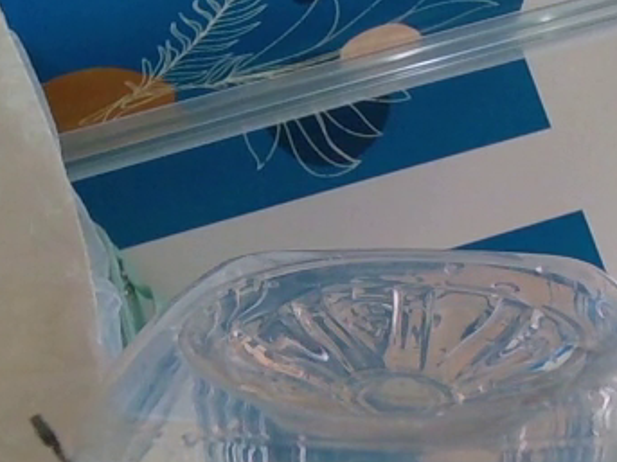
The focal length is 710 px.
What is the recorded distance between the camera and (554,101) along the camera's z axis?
86.8 cm

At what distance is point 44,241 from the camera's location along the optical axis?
346mm

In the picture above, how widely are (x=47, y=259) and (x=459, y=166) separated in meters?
0.600

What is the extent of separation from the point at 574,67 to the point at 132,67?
0.528m

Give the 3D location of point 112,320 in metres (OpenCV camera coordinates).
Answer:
(-0.091, 0.043, 0.340)

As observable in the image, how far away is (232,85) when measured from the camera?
2.796 ft

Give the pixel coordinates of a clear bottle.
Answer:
(412, 455)

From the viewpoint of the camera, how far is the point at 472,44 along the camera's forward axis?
0.875 m

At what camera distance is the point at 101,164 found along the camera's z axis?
87.1 cm

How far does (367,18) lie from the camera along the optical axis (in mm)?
801

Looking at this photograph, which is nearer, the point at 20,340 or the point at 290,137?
the point at 20,340

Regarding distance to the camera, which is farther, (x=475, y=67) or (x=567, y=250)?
(x=475, y=67)

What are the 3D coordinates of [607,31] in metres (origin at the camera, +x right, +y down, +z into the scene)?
(0.384, -0.258, 0.891)

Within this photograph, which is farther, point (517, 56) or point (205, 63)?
point (517, 56)

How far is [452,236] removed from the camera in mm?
829

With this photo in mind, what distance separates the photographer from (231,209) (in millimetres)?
854

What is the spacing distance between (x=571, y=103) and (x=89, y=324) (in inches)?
28.18

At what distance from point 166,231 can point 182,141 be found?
0.110m
